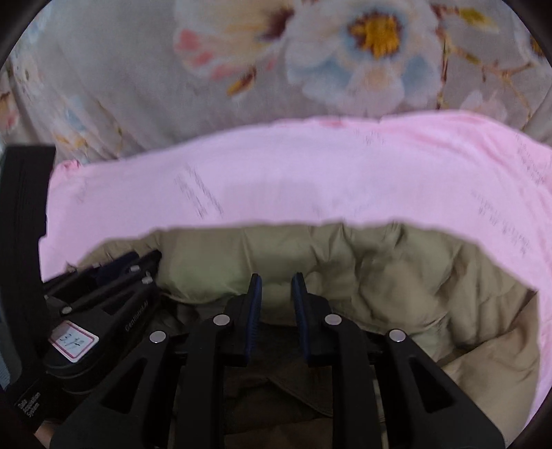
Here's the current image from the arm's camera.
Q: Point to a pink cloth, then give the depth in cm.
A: x=310, y=180, 19.2 cm
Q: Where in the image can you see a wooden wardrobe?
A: Not in the image
